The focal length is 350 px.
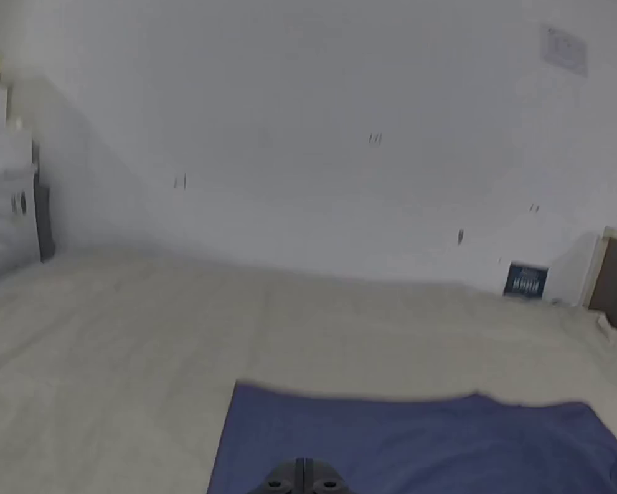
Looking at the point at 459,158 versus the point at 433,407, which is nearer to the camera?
the point at 433,407

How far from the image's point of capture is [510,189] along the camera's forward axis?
1.11 m

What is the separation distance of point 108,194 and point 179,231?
1.097 feet

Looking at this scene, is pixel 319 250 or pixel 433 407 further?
pixel 319 250

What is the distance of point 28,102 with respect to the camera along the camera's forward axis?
1137 millimetres

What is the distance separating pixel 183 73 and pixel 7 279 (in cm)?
87.3

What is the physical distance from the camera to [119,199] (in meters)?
1.21

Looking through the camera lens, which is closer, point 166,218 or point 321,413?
point 321,413

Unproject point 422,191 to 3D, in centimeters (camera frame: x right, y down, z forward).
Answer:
(37.7, -19.3, 113.9)

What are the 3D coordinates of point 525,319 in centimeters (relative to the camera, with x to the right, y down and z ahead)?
(64.0, 19.1, 89.9)

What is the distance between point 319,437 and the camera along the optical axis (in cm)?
42.1

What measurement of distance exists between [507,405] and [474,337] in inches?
10.59

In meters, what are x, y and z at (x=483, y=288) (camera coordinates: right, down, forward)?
(0.645, 0.135, 1.195)

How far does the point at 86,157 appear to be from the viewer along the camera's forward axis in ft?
3.88

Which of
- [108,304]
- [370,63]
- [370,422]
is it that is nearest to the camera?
[370,422]

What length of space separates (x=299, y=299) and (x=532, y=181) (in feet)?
3.04

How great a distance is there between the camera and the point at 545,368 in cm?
63.2

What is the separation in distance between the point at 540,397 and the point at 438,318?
35.4 centimetres

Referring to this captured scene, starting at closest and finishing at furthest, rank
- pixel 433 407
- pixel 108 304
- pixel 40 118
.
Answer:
pixel 433 407 < pixel 108 304 < pixel 40 118

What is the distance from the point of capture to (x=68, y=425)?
1.198 ft

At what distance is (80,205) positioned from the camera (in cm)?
122.7

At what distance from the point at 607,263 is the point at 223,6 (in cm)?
161.6

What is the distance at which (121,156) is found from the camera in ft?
3.85
